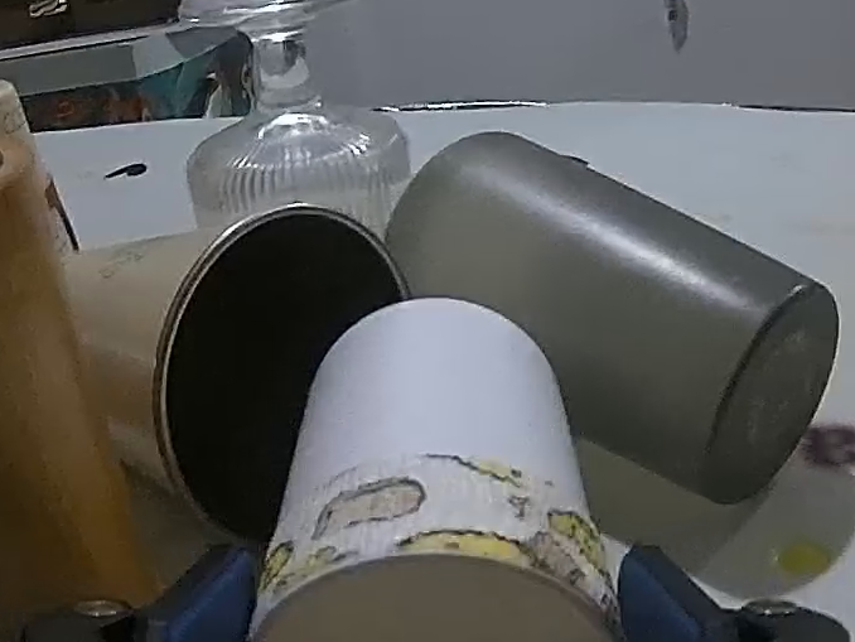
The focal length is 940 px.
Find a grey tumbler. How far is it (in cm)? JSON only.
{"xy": [687, 344], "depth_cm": 20.7}
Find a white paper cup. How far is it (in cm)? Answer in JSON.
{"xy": [435, 641], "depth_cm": 13.6}
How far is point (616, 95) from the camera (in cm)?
115.9
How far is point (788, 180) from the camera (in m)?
0.432
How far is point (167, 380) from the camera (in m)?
0.203
